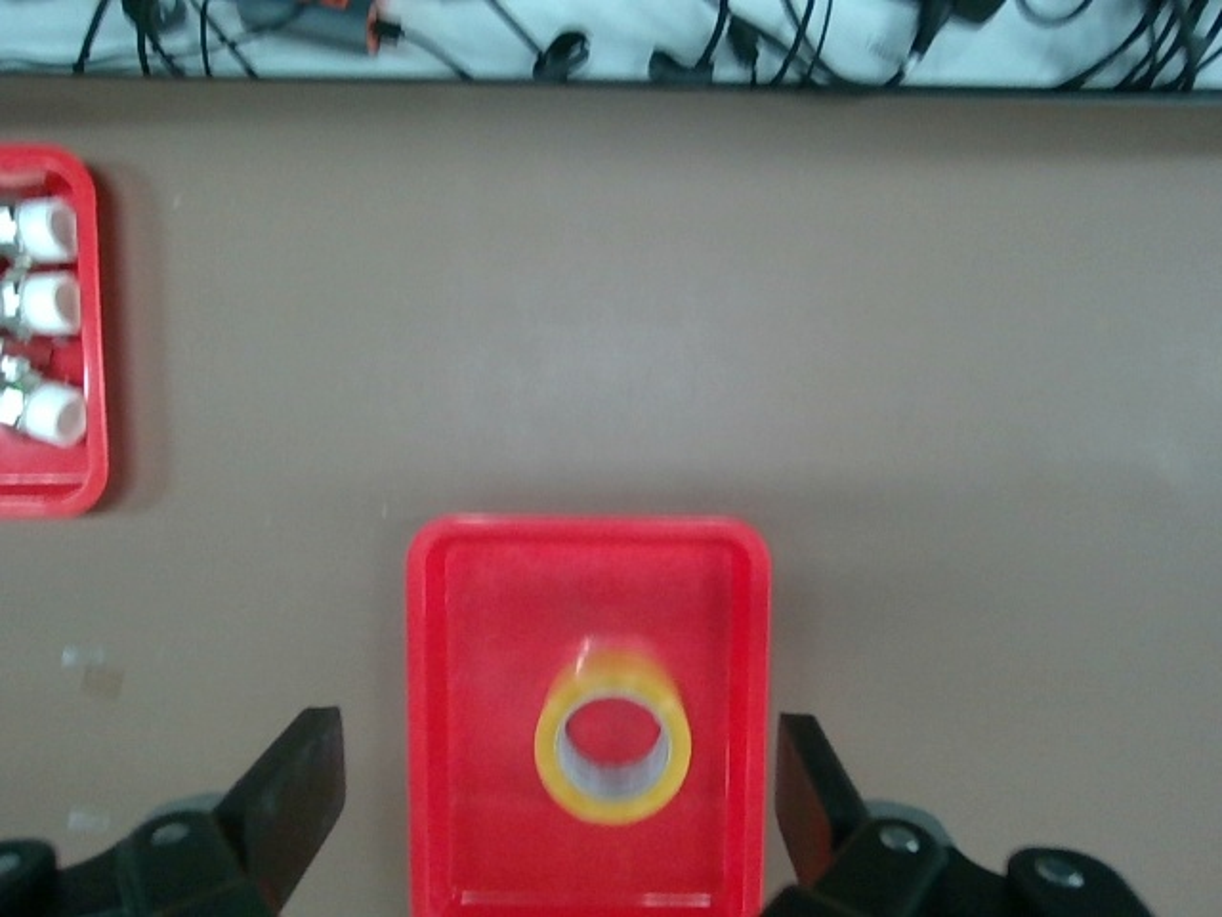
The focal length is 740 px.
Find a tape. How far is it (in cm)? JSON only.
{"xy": [604, 793], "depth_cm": 53.4}
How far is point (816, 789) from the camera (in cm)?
11.9
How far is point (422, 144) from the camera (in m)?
0.55
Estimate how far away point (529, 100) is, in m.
0.55
